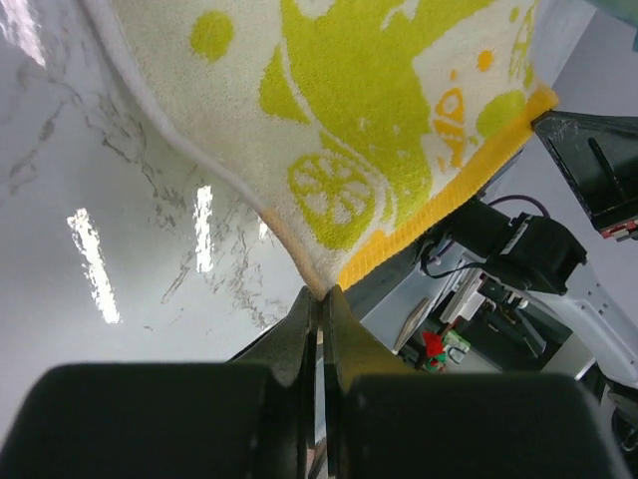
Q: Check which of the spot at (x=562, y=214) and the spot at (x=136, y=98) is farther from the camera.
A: the spot at (x=562, y=214)
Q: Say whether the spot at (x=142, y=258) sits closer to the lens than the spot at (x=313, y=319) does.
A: no
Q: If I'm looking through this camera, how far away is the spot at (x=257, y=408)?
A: 3.3 cm
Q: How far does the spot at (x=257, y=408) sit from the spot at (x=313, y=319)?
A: 7.4 cm
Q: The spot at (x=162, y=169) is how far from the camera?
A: 12.4 cm
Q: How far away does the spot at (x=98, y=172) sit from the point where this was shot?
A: 10.8 cm
